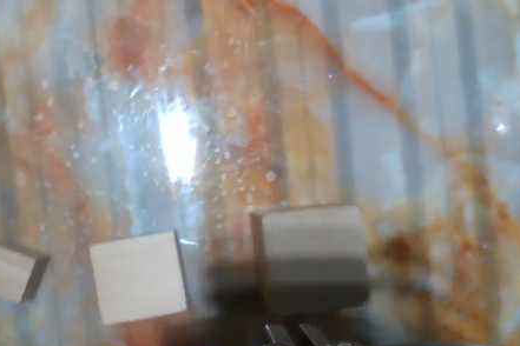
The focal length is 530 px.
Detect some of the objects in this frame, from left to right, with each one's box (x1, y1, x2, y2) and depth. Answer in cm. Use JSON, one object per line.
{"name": "wooden block", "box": [90, 232, 186, 325], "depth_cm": 31.1}
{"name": "wooden block", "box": [252, 206, 369, 314], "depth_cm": 30.1}

